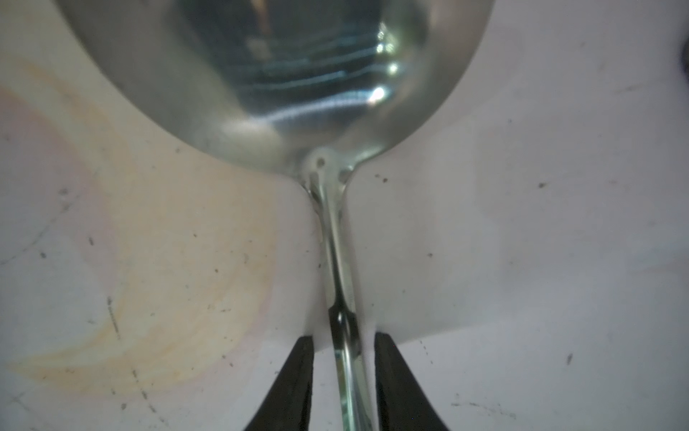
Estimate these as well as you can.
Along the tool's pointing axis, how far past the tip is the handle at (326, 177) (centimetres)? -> 1.6 cm
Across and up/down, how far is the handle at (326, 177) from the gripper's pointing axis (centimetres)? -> left: 0.6 cm and up: 6.1 cm
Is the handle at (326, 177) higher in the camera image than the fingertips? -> yes
